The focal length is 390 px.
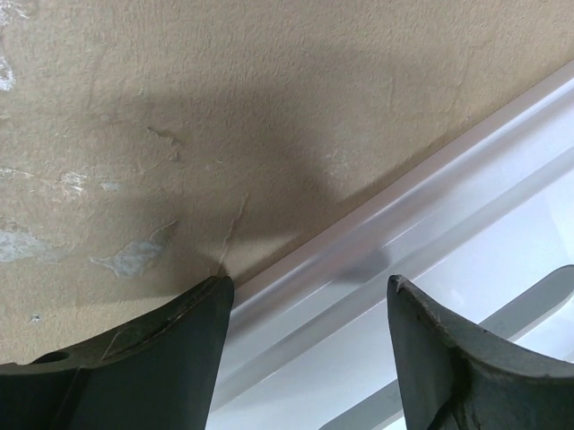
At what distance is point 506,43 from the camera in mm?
131

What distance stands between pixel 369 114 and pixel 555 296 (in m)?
0.158

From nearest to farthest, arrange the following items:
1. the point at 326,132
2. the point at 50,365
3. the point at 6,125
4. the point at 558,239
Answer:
the point at 50,365 < the point at 6,125 < the point at 326,132 < the point at 558,239

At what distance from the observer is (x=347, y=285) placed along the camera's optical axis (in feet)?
0.514

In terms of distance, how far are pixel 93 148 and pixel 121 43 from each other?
3.1 centimetres

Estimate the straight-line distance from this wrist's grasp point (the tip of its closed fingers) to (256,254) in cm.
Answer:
2.3

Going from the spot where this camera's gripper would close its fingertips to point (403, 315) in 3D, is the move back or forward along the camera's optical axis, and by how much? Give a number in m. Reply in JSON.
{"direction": "back", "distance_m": 0.034}

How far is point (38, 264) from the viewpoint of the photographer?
13.3 cm

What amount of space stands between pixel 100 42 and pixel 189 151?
0.120 feet

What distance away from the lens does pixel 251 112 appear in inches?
4.87

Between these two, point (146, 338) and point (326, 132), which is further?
point (326, 132)

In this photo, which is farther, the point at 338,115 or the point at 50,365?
the point at 338,115

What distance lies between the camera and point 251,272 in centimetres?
15.5

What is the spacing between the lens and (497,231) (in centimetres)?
16.5

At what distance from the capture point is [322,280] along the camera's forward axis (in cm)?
15.3

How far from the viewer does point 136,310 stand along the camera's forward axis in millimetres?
151

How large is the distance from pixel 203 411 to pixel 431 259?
0.108 meters

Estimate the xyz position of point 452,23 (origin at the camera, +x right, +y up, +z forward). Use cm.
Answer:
(5.5, 6.4, 12.3)

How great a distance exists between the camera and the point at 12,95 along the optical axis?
108 millimetres

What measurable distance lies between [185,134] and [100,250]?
0.050 m

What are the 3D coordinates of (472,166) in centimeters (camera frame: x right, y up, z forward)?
(7.3, 1.9, 14.5)

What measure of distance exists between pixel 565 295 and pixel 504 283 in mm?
51

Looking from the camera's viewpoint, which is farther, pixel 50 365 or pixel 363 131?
pixel 363 131

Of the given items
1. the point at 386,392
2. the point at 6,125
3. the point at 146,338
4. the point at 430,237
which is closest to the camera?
the point at 146,338

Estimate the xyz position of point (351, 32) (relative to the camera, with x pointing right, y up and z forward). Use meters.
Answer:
(0.020, 0.056, 0.118)

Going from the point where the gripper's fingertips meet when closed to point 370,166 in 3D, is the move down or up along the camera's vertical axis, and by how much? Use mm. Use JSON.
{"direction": "up", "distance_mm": 45}

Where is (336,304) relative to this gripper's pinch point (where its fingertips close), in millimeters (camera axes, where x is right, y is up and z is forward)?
(13, -12, 16)
